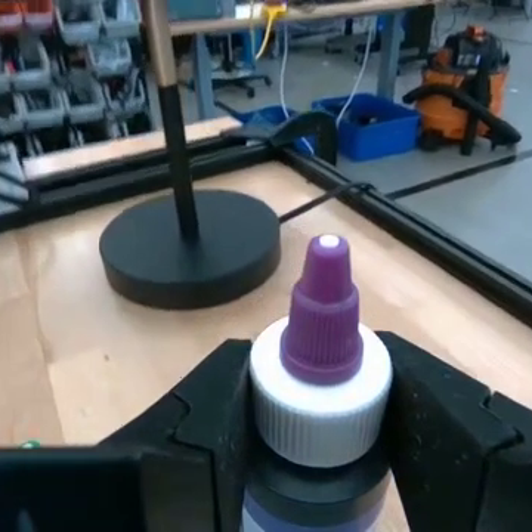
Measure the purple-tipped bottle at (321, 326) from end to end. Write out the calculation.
Real span ≈ 2.5 cm
Edges: (321, 237), (321, 384)
Span in pixels = 384 - 237 = 147 px
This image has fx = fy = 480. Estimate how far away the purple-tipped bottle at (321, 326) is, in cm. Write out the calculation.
Depth = focal length · real span / span in pixels = 480 · 2.5 / 147 = 8.2 cm
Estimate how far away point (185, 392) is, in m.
0.075
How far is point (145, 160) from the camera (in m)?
0.549
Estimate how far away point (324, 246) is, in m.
0.075
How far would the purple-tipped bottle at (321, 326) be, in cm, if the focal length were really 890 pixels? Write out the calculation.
Depth = focal length · real span / span in pixels = 890 · 2.5 / 147 = 15.1 cm
